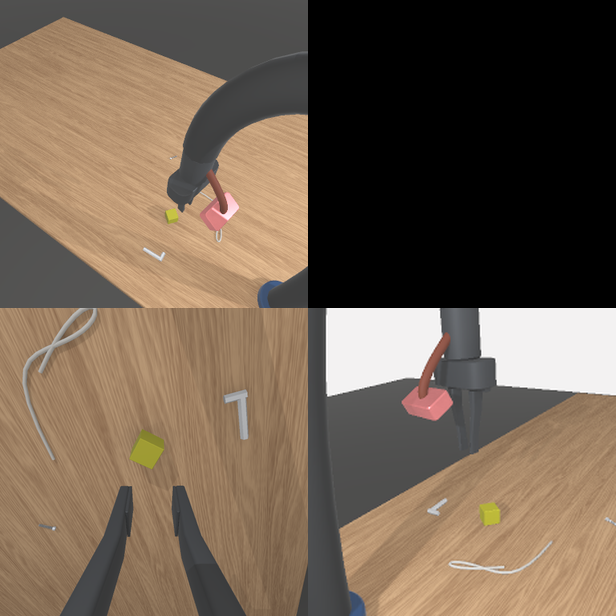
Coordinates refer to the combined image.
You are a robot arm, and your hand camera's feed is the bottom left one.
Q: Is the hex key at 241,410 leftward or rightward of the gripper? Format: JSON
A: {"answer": "right"}
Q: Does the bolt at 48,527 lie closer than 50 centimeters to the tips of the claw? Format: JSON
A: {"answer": true}
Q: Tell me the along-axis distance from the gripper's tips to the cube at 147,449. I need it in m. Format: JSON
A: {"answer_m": 0.11}
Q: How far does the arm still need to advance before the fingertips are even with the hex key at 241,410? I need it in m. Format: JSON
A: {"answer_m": 0.13}
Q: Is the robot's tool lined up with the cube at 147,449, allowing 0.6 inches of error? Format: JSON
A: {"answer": false}
